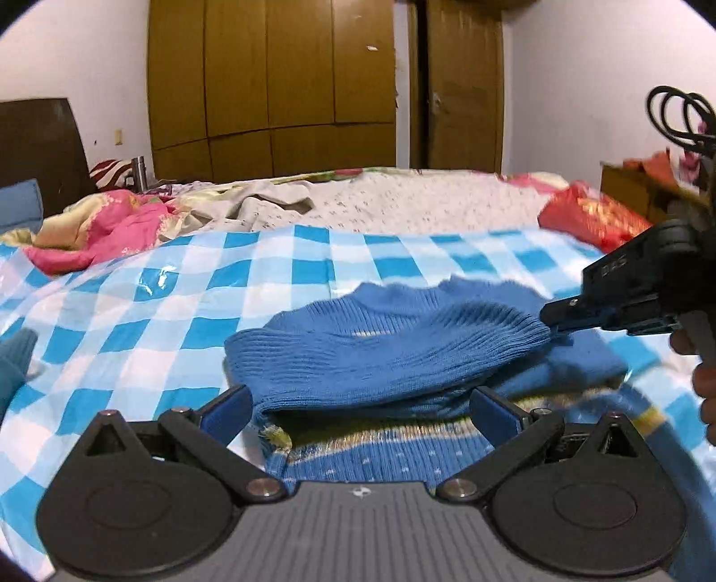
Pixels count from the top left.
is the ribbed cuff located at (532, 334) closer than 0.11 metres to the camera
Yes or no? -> No
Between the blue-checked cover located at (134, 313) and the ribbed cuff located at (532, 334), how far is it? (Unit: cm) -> 42.9 centimetres
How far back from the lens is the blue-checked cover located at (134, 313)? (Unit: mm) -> 346 millimetres
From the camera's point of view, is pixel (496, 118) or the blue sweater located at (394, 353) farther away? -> Pixel (496, 118)
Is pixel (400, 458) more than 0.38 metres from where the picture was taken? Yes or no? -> No
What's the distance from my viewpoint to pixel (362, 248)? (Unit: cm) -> 49.4 centimetres
